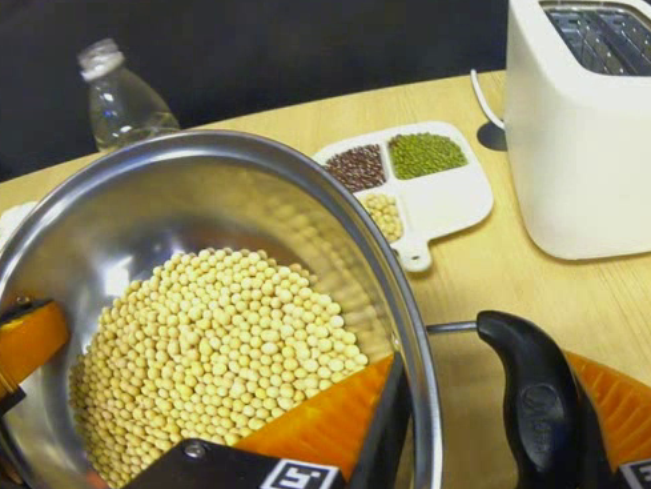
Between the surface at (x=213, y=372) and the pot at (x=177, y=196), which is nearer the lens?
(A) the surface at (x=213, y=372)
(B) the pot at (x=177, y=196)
(A)
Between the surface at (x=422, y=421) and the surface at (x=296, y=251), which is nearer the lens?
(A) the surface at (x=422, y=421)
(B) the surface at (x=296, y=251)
(A)
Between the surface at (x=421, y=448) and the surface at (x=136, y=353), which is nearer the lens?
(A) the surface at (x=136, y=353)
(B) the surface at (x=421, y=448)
(B)
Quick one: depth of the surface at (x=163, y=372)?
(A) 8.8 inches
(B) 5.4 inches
(A)
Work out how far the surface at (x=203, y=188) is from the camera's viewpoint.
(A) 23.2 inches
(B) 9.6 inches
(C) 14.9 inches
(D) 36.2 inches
(B)
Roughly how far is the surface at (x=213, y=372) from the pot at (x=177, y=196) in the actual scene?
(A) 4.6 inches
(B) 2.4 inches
(A)
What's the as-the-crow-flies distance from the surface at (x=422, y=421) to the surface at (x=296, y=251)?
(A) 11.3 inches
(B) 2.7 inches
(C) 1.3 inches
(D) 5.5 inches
(D)
